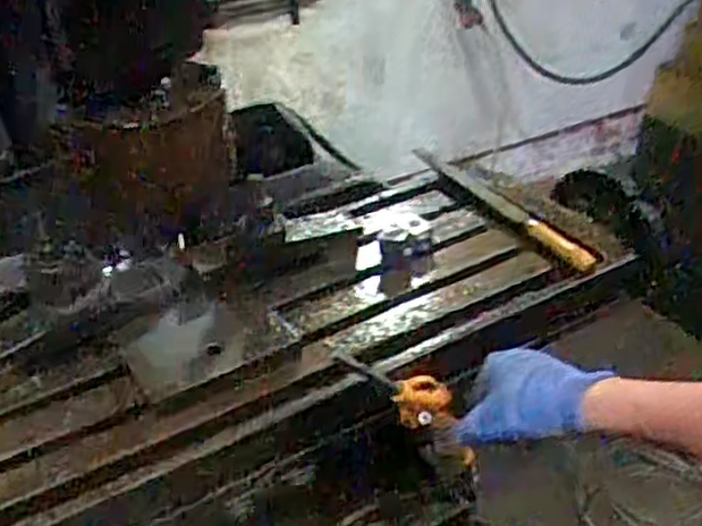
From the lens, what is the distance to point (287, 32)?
5.978 feet

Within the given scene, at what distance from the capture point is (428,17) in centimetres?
205.7

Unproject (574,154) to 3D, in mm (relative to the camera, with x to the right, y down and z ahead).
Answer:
(730, -354, 2653)

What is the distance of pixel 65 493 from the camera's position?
553 millimetres

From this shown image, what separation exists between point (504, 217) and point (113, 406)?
43.0cm

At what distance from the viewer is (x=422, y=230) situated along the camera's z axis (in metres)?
0.776

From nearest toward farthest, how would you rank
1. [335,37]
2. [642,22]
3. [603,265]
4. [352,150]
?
[603,265], [335,37], [352,150], [642,22]

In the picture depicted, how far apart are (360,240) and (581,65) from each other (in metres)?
1.927

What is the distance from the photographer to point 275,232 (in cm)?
71.9

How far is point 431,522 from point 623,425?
16.6 cm

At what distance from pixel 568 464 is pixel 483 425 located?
0.066 metres

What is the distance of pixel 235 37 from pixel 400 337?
4.267 feet

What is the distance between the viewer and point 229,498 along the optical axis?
60.6cm

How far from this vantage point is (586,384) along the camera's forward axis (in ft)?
1.910

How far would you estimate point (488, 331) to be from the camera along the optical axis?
2.292ft

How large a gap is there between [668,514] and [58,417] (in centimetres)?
45.2

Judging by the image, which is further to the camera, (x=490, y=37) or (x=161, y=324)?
(x=490, y=37)

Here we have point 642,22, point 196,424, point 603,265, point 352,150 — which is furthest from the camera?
point 642,22

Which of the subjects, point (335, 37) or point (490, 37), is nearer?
point (335, 37)

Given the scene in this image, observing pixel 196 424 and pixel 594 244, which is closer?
pixel 196 424

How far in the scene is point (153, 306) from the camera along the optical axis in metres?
0.643

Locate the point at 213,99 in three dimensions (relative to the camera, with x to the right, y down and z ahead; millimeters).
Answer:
(-119, -142, 688)

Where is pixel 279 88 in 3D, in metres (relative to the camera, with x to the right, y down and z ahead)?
(-0.182, -0.444, 2.033)
